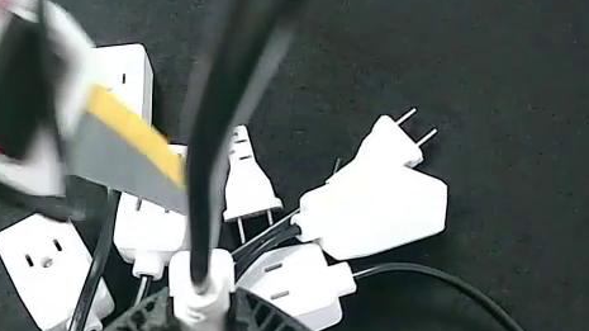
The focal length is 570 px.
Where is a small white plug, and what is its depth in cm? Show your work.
Pixel: (199, 312)
Edges: (172, 305), (229, 305)
Span in the image = 229 - 172 = 57 px
Actual span: about 1.3 cm
Depth = focal length * actual span / span in the image = 570 * 1.3 / 57 = 13.0 cm
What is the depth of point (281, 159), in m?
0.24
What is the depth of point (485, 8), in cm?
27.3
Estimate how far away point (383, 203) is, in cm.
20.5
